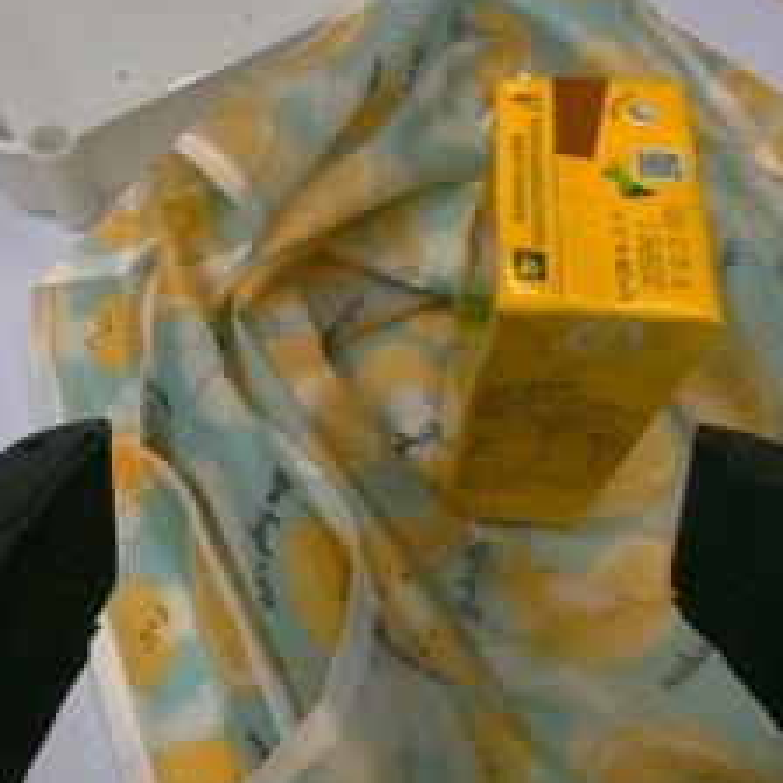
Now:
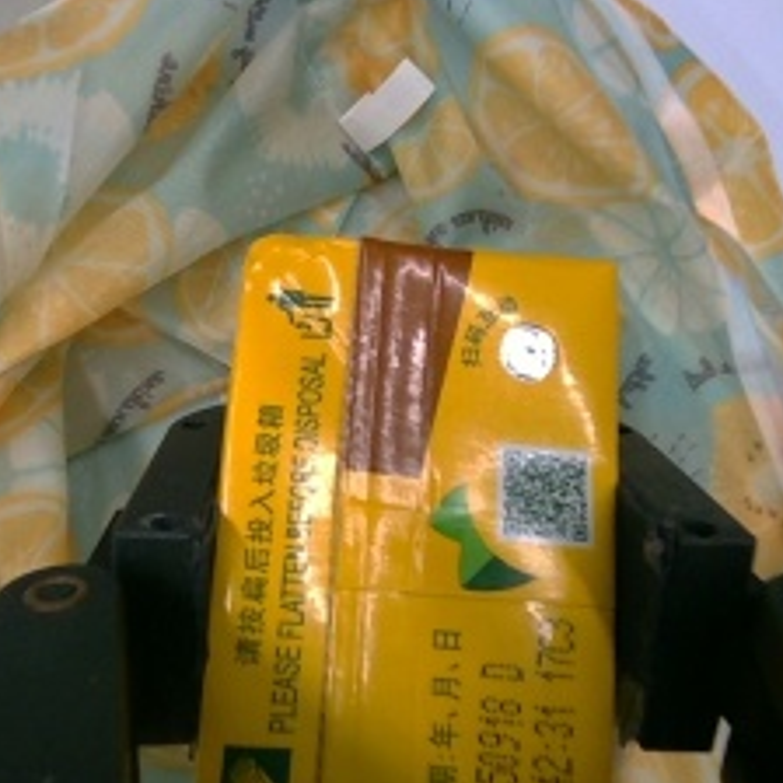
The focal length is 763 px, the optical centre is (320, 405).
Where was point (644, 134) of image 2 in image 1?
[699, 104]
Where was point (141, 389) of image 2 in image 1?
[349, 309]
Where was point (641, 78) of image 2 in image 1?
[690, 72]
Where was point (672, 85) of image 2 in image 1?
[713, 75]
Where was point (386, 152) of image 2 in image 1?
hidden
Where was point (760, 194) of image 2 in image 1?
out of view
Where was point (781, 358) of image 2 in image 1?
out of view
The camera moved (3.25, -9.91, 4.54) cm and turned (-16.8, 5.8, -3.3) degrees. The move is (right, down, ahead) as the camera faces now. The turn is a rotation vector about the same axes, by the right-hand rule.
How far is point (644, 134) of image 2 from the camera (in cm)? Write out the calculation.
In image 1: (699, 104)
Lens distortion: small
Without the rotation = (699, 104) rotated by (16.8, -5.8, 3.3) degrees = (688, -148)
Shift in y = -148 − 134 = -282 px
Pixels from centre = -148 − 405 = -553 px
Depth = (focal length × move down − pixels from centre × move ahead) ÷ shift = (763 × (-9.91) − (-553) × 4.54) ÷ (-282) = (-7561.33 − (-2510.62)) ÷ (-282) = -5050.71 ÷ (-282) = 17.9 cm
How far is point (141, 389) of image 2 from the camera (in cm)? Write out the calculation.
In image 1: (349, 309)
Lens distortion: small
Without the rotation = (349, 309) rotated by (16.8, -5.8, 3.3) degrees = (283, 65)
Shift in y = 65 − 389 = -324 px
Pixels from centre = 65 − 405 = -340 px
Depth = (focal length × move down − pixels from centre × move ahead) ÷ shift = (763 × (-9.91) − (-340) × 4.54) ÷ (-324) = (-7561.33 − (-1543.6)) ÷ (-324) = -6017.73 ÷ (-324) = 18.6 cm
